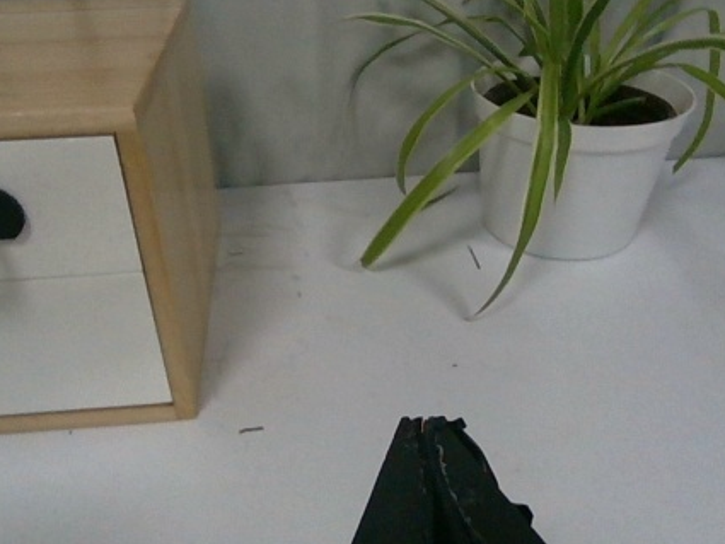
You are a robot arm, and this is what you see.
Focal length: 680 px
Q1. checking depth order, the point at (246, 415) or the point at (101, 179) nearer the camera?
A1. The point at (101, 179).

Q2. Are the camera and the point at (592, 507) separated by more than 6.6 in?
A2. Yes.

Q3. how far is the point at (214, 445) from the point at (437, 176) in real life
A3. Approx. 10.3 in.

Q4. What's the depth to the point at (437, 176)?
A4. Approx. 20.9 in.

Q5. Determine whether the point at (504, 29) is located at a distance greater than 11 in from the camera.
A5. Yes.

